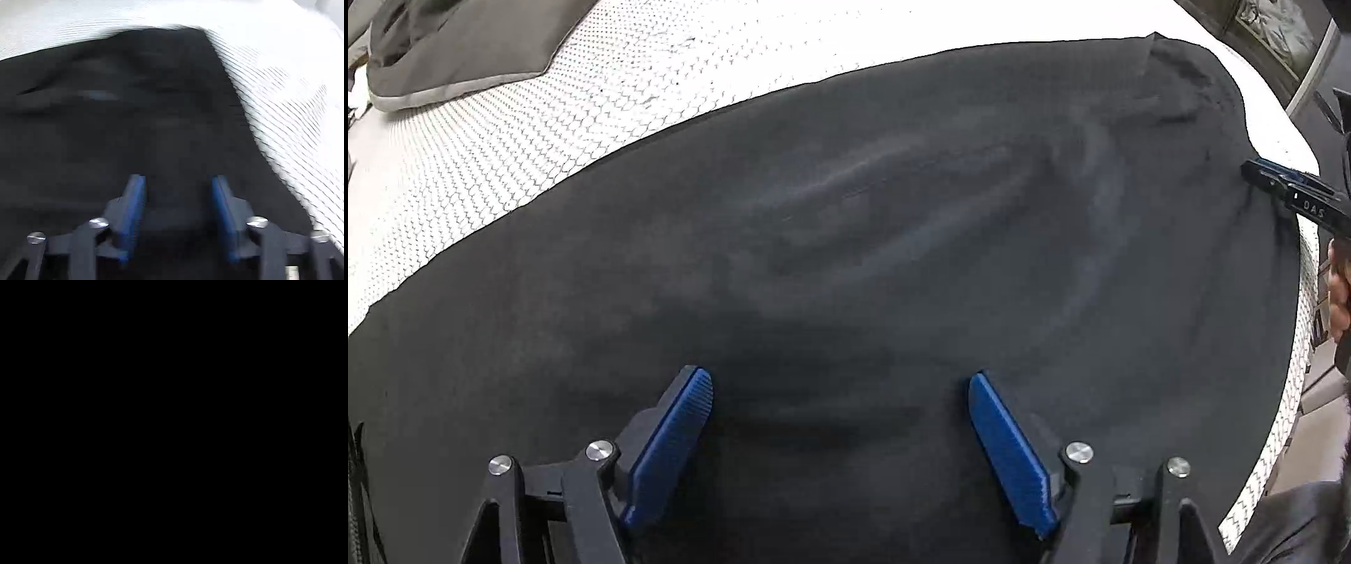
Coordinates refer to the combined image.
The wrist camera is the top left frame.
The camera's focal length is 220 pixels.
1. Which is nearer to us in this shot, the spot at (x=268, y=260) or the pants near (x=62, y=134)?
the spot at (x=268, y=260)
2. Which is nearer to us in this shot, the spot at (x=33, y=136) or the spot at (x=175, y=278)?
the spot at (x=175, y=278)
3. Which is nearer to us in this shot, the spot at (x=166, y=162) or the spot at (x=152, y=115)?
the spot at (x=166, y=162)
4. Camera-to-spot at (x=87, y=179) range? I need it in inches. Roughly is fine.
about 5 inches
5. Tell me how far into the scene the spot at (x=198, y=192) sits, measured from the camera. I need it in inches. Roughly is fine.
about 5 inches
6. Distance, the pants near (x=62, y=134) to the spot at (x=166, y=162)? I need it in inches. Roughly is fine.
about 3 inches
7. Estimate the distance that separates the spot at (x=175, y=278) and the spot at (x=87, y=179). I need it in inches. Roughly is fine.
about 3 inches
